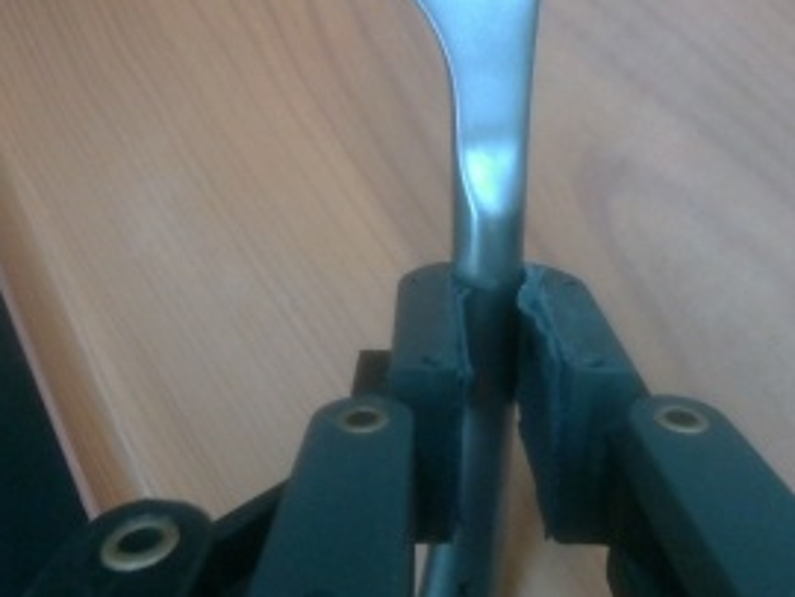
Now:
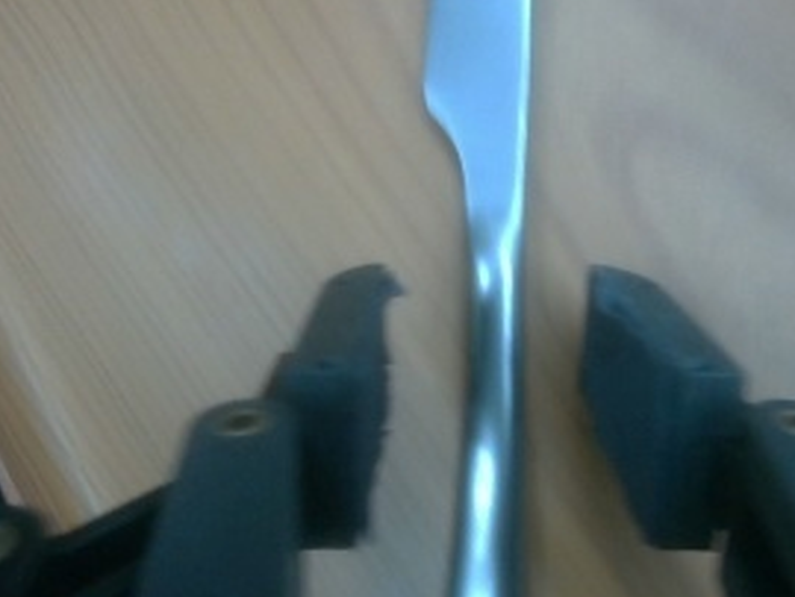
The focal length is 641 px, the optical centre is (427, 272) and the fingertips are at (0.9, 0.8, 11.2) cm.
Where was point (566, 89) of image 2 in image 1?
[552, 140]
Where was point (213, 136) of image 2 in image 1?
[257, 183]
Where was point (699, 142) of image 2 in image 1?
[666, 186]
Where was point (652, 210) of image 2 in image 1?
[625, 243]
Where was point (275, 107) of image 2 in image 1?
[307, 156]
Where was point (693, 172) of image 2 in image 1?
[660, 211]
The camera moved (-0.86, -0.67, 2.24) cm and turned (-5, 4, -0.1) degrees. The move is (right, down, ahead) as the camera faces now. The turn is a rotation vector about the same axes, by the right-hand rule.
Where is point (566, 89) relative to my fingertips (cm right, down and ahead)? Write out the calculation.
In image 1: (552, 140)
Lens distortion: small
Without the rotation = (552, 140) rotated by (5, -4, 0.1) degrees = (509, 82)
Parallax in x = 509 - 566 = -57 px
Pixels from centre = 509 - 427 = 82 px
Depth = (focal length · move right - pixels from centre · move ahead) / parallax = (641 · (-0.86) - 82 · 2.24) / (-57) = (-551.26 - 183.68) / (-57) = -734.94 / (-57) = 12.9 cm
Right of the camera = (x - centre x) · depth / focal length = (566 - 427) · 12.9 / 641 = 2.8 cm
Down from the camera = (y - centre y) · depth / focal length = (89 - 272) · 12.9 / 641 = -3.7 cm
Offset = (right, down, depth) - fingertips = (2.8, -3.7, 12.9) - (0.9, 0.8, 11.2) = (1.9, -4.5, 1.7) cm
Would the fingertips close on that exact spot? no
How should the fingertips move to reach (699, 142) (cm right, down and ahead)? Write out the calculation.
In image 1: (666, 186)
Lens distortion: small
Without the rotation = (666, 186) rotated by (5, -4, 0.1) degrees = (620, 131)
Parallax in x = 620 - 699 = -79 px
Pixels from centre = 620 - 427 = 193 px
Depth = (focal length · move right - pixels from centre · move ahead) / parallax = (641 · (-0.86) - 193 · 2.24) / (-79) = (-551.26 - 432.32) / (-79) = -983.58 / (-79) = 12.5 cm
Right of the camera = (x - centre x) · depth / focal length = (699 - 427) · 12.5 / 641 = 5.3 cm
Down from the camera = (y - centre y) · depth / focal length = (142 - 272) · 12.5 / 641 = -2.5 cm
Offset = (right, down, depth) - fingertips = (5.3, -2.5, 12.5) - (0.9, 0.8, 11.2) = (4.4, -3.3, 1.3) cm
Would the fingertips close on that exact spot? no
